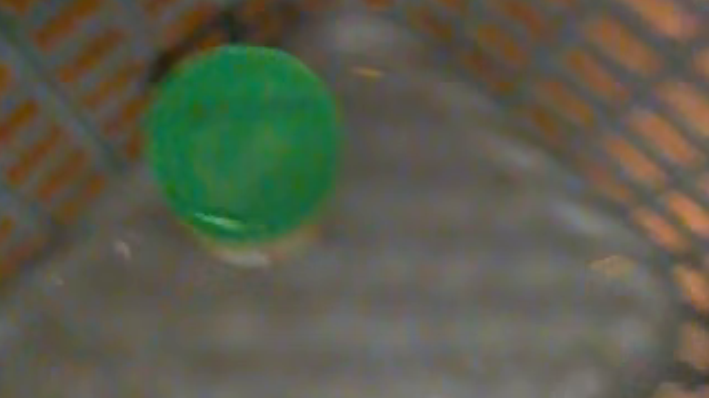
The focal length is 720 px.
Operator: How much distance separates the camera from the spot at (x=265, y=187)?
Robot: 25.0 centimeters
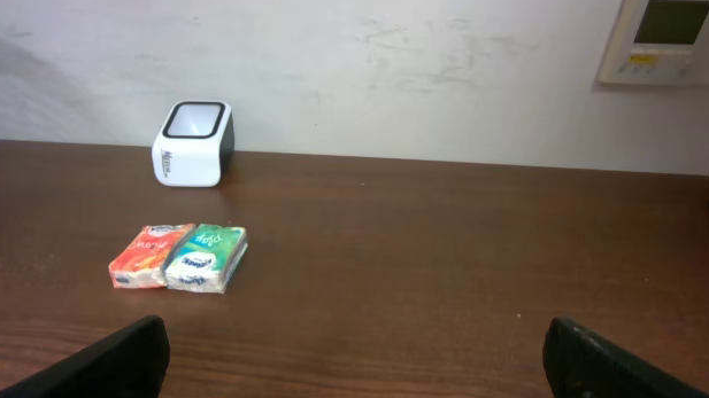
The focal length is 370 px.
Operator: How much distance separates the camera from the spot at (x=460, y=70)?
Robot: 55.8 centimeters
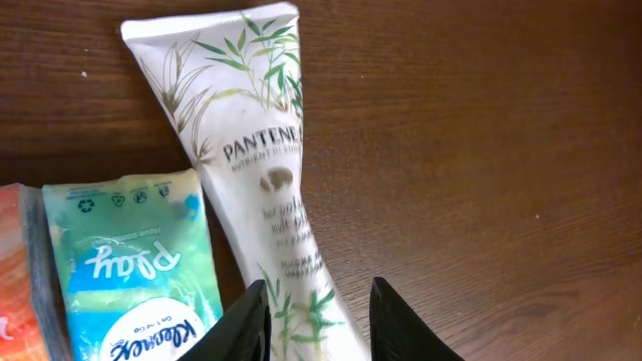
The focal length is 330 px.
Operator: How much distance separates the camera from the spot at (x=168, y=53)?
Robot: 13.3 centimeters
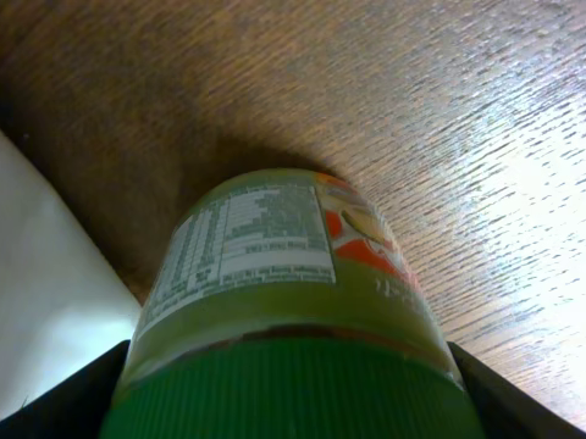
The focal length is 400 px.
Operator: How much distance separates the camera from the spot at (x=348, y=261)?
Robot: 7.6 centimeters
